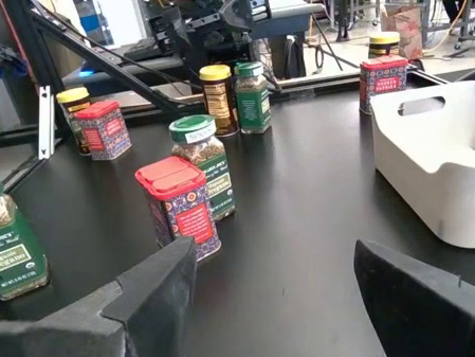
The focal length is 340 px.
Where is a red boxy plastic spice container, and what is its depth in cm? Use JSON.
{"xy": [99, 121], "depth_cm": 54.7}
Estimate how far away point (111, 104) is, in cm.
57.3
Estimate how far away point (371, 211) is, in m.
0.35
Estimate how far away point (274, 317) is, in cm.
25.7
